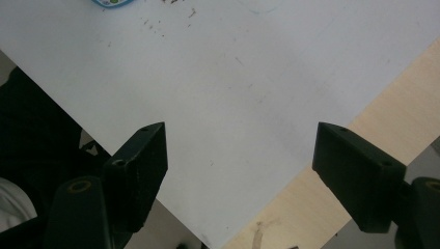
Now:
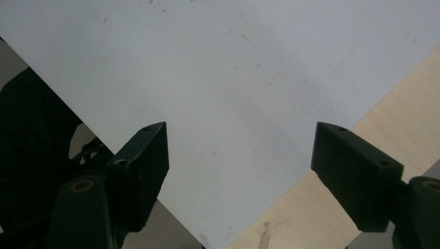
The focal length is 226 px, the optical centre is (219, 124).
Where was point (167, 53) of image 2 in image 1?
[167, 75]
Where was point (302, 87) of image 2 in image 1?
[289, 104]
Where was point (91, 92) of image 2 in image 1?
[99, 111]
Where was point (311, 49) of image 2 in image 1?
[298, 70]
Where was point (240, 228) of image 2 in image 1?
[236, 228]
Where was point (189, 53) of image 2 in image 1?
[187, 74]
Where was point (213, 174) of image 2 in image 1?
[211, 182]
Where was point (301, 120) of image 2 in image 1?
[289, 134]
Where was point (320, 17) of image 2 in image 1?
[305, 40]
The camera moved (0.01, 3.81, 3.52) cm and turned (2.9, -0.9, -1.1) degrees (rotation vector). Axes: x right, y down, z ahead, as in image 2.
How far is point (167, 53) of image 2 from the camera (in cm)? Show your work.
In image 1: (167, 75)
Lens distortion: small
Corrected for the turn = (167, 75) rotated by (-2.9, 0.9, 1.1) degrees = (172, 86)
Disparity in y = 86 - 53 = 33 px
Pixels from centre = 86 - 124 = -38 px
Depth = (focal length * move down - pixels from centre * move ahead) / disparity = (226 * 3.81 - (-38) * 3.52) / 33 = (861.06 - (-133.76)) / 33 = 994.82 / 33 = 30.1 cm
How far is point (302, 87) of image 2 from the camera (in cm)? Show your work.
In image 1: (289, 104)
Lens distortion: small
Corrected for the turn = (289, 104) rotated by (-2.9, 0.9, 1.1) degrees = (293, 117)
Disparity in y = 117 - 87 = 30 px
Pixels from centre = 117 - 124 = -7 px
Depth = (focal length * move down - pixels from centre * move ahead) / disparity = (226 * 3.81 - (-7) * 3.52) / 30 = (861.06 - (-24.64)) / 30 = 885.7 / 30 = 29.5 cm
